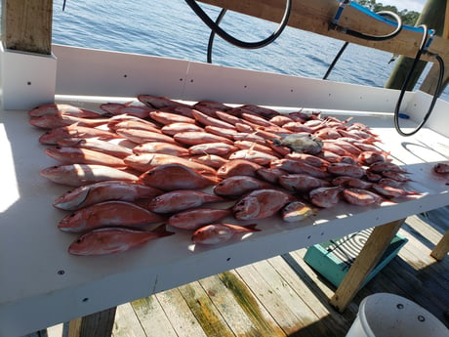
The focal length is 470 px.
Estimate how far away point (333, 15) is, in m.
2.08
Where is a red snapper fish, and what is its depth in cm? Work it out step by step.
Pixel: (103, 194)
Edges: (54, 201), (161, 190)
Span in the image = √((161 − 54)² + (201 − 190)²) = 108 px
Real span ≈ 33.0 cm
Distance = focal length × real span ÷ span in the image = 470 × 33.0 ÷ 108 = 143.6 cm
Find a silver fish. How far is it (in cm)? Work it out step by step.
Pixel: (301, 143)
Edges: (272, 140), (322, 146)
Span in the image = √((322 − 272)² + (146 − 140)²) = 50 px
Real span ≈ 21.9 cm
Distance = focal length × real span ÷ span in the image = 470 × 21.9 ÷ 50 = 205.9 cm
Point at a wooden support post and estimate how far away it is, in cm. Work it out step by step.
Pixel: (364, 264)
Edges: (335, 307), (401, 219)
Span in the image = √((401 − 335)² + (307 − 219)²) = 110 px
Real span ≈ 57.6 cm
Distance = focal length × real span ÷ span in the image = 470 × 57.6 ÷ 110 = 246.1 cm
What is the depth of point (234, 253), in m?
1.51
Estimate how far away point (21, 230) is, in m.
1.36
